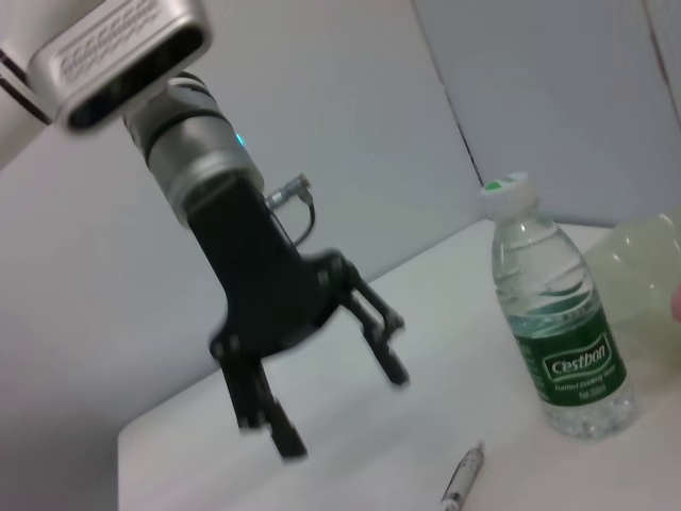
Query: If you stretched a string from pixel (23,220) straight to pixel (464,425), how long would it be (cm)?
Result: Around 56.3 cm.
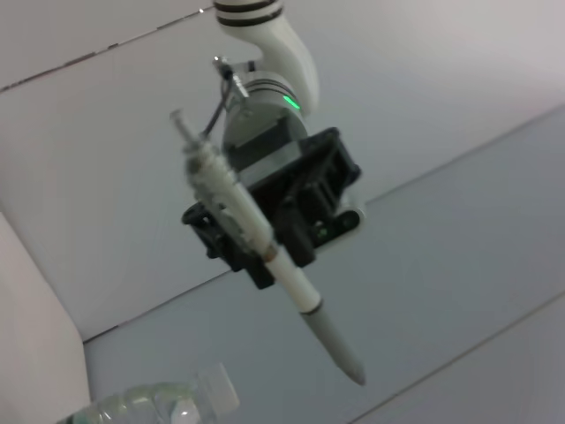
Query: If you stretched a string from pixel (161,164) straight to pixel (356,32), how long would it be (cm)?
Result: Around 36.2 cm.
